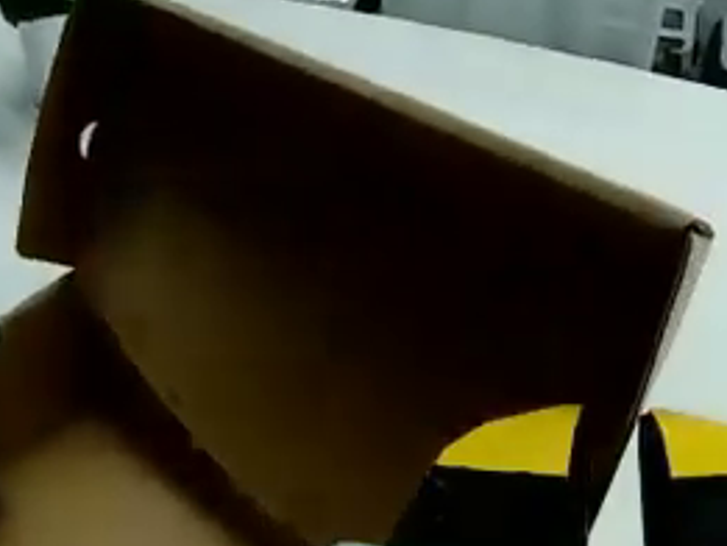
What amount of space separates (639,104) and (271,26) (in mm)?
618

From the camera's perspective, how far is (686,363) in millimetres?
363

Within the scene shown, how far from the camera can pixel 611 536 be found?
11.00 inches

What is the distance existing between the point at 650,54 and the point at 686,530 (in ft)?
3.083

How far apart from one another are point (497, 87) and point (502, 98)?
3.3 centimetres

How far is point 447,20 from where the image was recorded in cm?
99.2

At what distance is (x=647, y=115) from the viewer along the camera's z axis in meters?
0.663

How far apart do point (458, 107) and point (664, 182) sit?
0.266 m

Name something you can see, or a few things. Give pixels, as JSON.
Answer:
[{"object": "lid", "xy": [357, 277]}]

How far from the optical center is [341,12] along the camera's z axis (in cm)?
99.0

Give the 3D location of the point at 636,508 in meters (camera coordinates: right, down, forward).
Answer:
(0.139, 0.140, 0.290)

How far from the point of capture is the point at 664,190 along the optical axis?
53.0 centimetres

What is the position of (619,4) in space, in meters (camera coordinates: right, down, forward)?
(0.404, -0.441, 0.819)

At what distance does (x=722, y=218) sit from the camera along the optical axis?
486 millimetres

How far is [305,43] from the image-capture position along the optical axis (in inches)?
34.17
